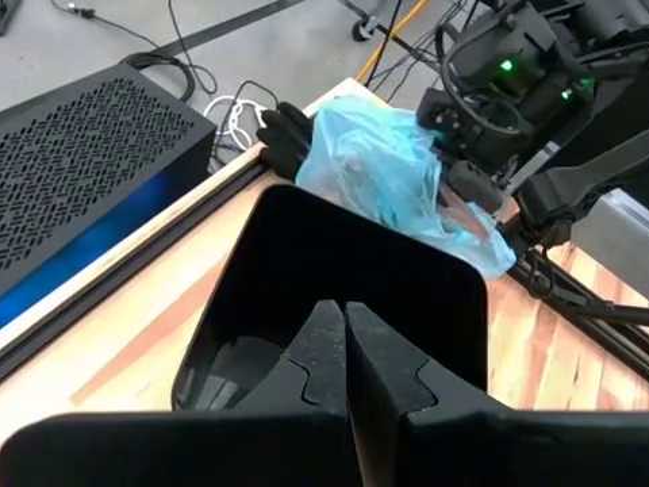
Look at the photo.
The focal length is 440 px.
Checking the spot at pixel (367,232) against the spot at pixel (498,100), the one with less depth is the spot at pixel (367,232).
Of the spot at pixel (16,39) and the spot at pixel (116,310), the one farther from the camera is the spot at pixel (16,39).
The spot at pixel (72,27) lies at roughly 1.677 metres from the camera.
